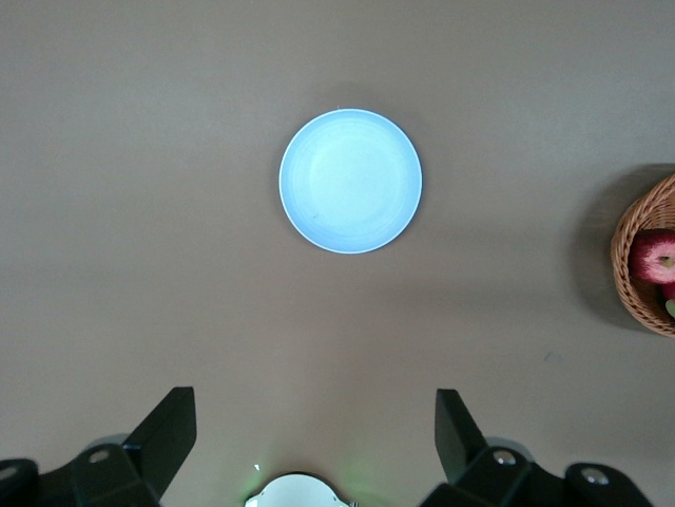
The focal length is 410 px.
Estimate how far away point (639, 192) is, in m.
0.582
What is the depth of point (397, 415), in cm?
67.9
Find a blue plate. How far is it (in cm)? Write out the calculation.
Position in the image: (350, 174)
Opposite edges: (350, 109), (350, 252)
Apparent span = 252 - 109 = 143 px
Actual span ≈ 20.1 cm
Depth = focal length * actual span / apparent span = 410 * 20.1 / 143 = 57.6 cm
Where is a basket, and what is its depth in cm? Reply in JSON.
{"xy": [652, 211], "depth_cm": 57.2}
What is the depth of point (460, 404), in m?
0.137
